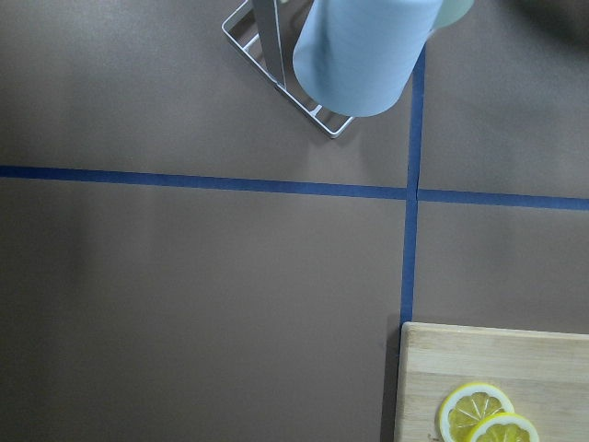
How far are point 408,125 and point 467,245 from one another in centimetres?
11.2

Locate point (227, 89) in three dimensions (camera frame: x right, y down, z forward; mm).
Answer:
(-57, -114, 366)

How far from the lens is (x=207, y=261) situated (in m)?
0.360

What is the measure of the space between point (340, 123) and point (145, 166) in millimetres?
169

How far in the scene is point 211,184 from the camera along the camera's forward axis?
36.3 centimetres

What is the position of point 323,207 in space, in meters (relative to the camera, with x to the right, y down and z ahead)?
(0.024, -0.013, 0.361)

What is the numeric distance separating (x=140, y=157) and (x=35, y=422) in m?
0.239

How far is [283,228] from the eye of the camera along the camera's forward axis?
1.182ft

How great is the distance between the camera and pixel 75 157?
0.365 metres

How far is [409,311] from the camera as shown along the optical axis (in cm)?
35.5

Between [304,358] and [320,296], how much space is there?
0.053 meters

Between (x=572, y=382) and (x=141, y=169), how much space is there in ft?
1.284

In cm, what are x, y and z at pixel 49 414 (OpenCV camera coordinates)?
(-20.5, 16.0, 35.6)

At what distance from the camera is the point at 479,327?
0.350 meters

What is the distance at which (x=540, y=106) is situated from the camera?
1.186 feet

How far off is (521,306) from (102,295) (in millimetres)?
349

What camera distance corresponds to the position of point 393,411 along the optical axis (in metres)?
0.352

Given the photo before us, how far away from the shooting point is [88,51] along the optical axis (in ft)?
1.213
